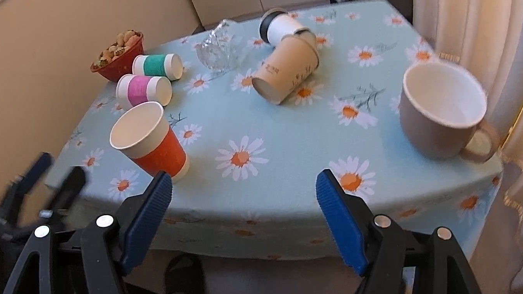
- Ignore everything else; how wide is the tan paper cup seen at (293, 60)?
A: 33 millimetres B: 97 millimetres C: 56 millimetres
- C
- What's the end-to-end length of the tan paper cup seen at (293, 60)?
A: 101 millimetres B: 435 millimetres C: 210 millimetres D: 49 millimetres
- A
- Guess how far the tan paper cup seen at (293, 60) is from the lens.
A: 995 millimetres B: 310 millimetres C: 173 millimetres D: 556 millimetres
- B
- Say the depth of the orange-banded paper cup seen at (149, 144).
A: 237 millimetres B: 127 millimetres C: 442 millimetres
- A
